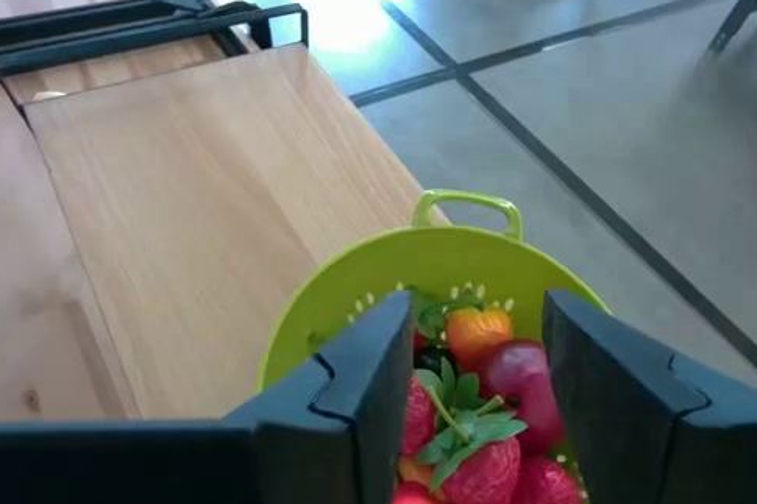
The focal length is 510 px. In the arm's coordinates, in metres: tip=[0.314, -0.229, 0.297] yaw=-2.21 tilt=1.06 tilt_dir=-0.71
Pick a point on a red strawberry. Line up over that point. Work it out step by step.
Red strawberry: pixel (479, 486)
Spot straight below the gripper: (429, 452)
Offset right in the picture ~ 0.017 m
Offset up in the picture ~ -0.012 m
Picture right, in the arm's axes = (cos(yaw), sin(yaw)) = (cos(-2.21), sin(-2.21)) = (-0.597, -0.803)
Picture up, in the arm's axes = (-sin(yaw), cos(yaw)) = (0.803, -0.597)
Move = offset right * picture right + offset up * picture up = 0.017 * (-0.597, -0.803) + (-0.012) * (0.803, -0.597) = (-0.020, -0.006) m
New position = tip + move = (0.314, -0.229) + (-0.020, -0.006) = (0.294, -0.235) m
Length of the move = sqrt((-0.020)**2 + (-0.006)**2) = 0.021 m
Lined up to begin with (within 0.02 m)? 0.021 >= 0.02, so no
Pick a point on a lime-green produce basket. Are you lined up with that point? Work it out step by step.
Lime-green produce basket: pixel (434, 258)
Spot straight below the gripper: (429, 452)
Offset right in the picture ~ 0.002 m
Offset up in the picture ~ 0.090 m
Picture right, in the arm's axes = (cos(yaw), sin(yaw)) = (cos(-2.21), sin(-2.21)) = (-0.597, -0.803)
Picture up, in the arm's axes = (-sin(yaw), cos(yaw)) = (0.803, -0.597)
Move = offset right * picture right + offset up * picture up = 0.002 * (-0.597, -0.803) + 0.090 * (0.803, -0.597) = (0.071, -0.055) m
New position = tip + move = (0.314, -0.229) + (0.071, -0.055) = (0.385, -0.284) m
Length of the move = sqrt(0.071**2 + (-0.055)**2) = 0.090 m
Lined up (within 0.02 m)? 0.090 >= 0.02, so no
